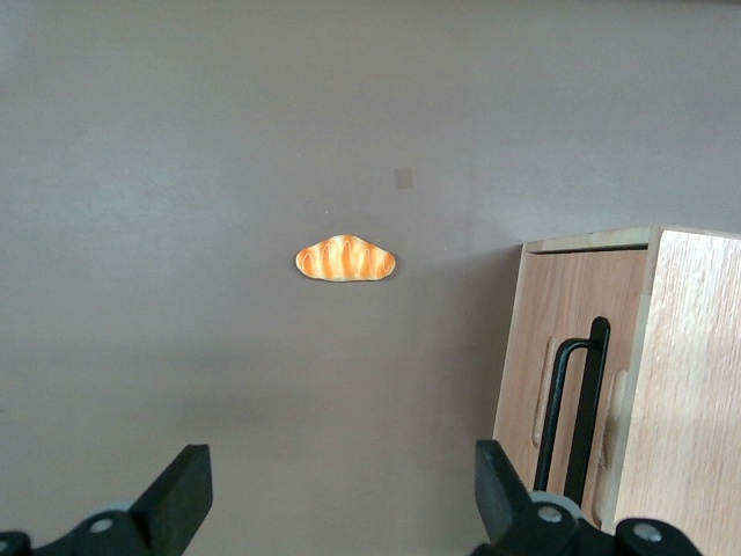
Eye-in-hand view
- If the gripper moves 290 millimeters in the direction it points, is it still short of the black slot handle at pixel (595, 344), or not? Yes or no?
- No
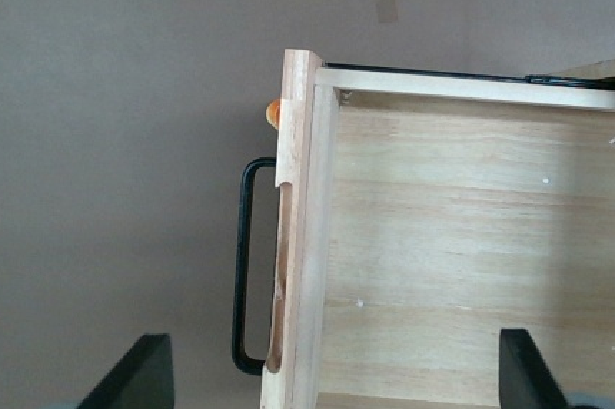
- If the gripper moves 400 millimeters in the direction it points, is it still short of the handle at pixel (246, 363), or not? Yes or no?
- No
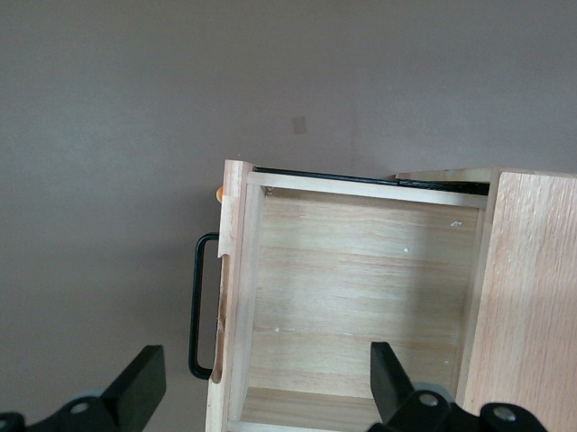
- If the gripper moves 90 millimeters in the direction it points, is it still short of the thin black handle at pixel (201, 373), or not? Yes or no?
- Yes
